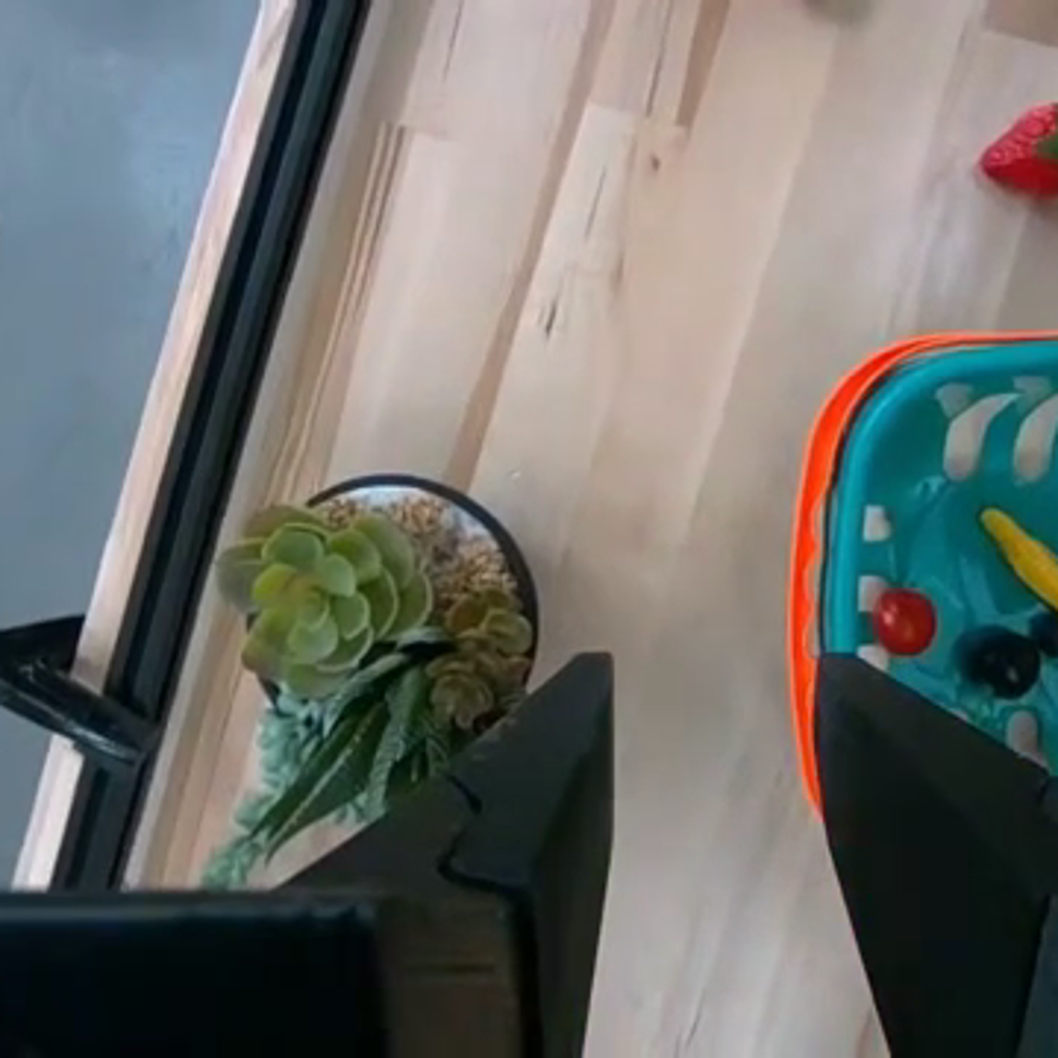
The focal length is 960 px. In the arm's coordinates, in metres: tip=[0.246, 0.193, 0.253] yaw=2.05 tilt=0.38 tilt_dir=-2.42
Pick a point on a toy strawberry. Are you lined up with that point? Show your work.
Toy strawberry: pixel (1041, 148)
Going straight down, the gripper lands at: (736, 599)
Offset right in the image ~ 0.111 m
Offset up in the image ~ 0.163 m
Image right, in the arm's axes = (cos(yaw), sin(yaw)) = (cos(2.05), sin(2.05)) = (-0.461, 0.887)
Image up, in the arm's axes = (-sin(yaw), cos(yaw)) = (-0.887, -0.461)
Move = offset right * image right + offset up * image up = 0.111 * (-0.461, 0.887) + 0.163 * (-0.887, -0.461) = (-0.196, 0.023) m
New position = tip + move = (0.246, 0.193) + (-0.196, 0.023) = (0.050, 0.216) m
Length of the move = sqrt((-0.196)**2 + 0.023**2) = 0.197 m
Lined up (within 0.02 m)? 0.197 >= 0.02, so no
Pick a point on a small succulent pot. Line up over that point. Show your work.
Small succulent pot: pixel (368, 630)
Going straight down, the gripper lands at: (736, 599)
Offset right in the image ~ -0.117 m
Offset up in the image ~ -0.007 m
Image right, in the arm's axes = (cos(yaw), sin(yaw)) = (cos(2.05), sin(2.05)) = (-0.461, 0.887)
Image up, in the arm's axes = (-sin(yaw), cos(yaw)) = (-0.887, -0.461)
Move = offset right * image right + offset up * image up = -0.117 * (-0.461, 0.887) + (-0.007) * (-0.887, -0.461) = (0.060, -0.101) m
New position = tip + move = (0.246, 0.193) + (0.060, -0.101) = (0.306, 0.092) m
Length of the move = sqrt(0.060**2 + (-0.101)**2) = 0.117 m
Lined up before the move (within 0.02 m)? 0.117 >= 0.02, so no
